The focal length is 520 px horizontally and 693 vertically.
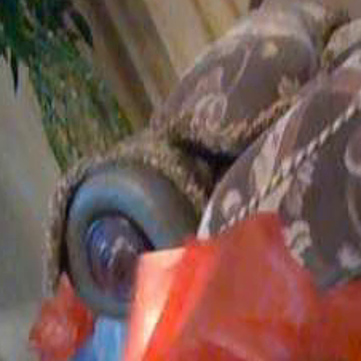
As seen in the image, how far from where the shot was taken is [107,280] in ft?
3.57

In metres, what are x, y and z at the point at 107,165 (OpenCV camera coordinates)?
(-0.132, -0.020, 1.044)

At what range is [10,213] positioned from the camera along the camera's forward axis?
259.6 centimetres

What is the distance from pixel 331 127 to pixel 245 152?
0.20 metres

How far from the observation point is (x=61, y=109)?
2.19 meters

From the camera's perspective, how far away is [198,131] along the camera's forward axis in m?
1.00

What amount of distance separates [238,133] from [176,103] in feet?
0.55

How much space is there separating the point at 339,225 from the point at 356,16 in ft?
2.94

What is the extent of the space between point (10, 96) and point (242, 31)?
182.7 cm

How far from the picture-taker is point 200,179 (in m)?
1.03

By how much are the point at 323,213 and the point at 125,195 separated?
1.376 feet

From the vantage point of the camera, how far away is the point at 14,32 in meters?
2.10

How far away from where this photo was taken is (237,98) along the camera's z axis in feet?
3.15

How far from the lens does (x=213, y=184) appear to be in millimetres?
1030

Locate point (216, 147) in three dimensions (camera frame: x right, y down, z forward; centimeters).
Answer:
(7.1, -4.5, 96.9)

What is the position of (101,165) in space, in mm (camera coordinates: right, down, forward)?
(-145, -20, 1050)

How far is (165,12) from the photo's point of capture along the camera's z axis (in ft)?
8.68

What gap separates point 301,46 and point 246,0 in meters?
1.49
